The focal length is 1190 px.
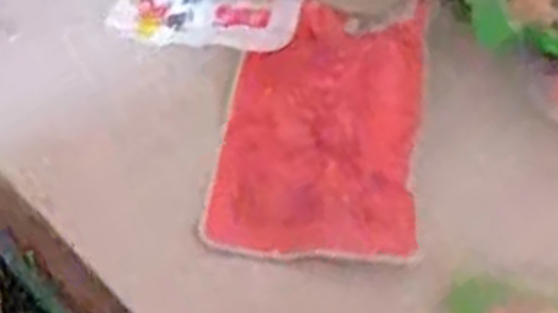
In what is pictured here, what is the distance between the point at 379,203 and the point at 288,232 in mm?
35

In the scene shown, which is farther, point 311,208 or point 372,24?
point 372,24

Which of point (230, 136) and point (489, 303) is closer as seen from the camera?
point (489, 303)

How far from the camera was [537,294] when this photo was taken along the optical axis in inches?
16.25

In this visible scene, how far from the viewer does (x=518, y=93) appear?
462 mm

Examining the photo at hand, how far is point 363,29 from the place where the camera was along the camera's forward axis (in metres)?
0.485

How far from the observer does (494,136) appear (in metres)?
0.452

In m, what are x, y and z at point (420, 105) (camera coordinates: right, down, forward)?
(0.054, -0.020, 0.461)

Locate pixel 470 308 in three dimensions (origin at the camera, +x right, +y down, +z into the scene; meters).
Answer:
(0.064, 0.051, 0.407)

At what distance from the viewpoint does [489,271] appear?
0.417 meters

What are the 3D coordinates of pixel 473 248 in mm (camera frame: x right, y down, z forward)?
(68, 32, 424)

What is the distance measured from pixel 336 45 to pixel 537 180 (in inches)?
3.81

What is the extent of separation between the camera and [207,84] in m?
0.470

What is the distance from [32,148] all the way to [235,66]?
8.7 cm

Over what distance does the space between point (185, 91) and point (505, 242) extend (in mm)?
136

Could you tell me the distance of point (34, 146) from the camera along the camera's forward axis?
1.482 ft

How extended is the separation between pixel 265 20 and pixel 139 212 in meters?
0.102

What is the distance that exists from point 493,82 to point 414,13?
47 mm

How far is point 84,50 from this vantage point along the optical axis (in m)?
0.481

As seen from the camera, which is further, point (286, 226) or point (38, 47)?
point (38, 47)

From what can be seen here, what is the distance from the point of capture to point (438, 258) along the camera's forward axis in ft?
1.382
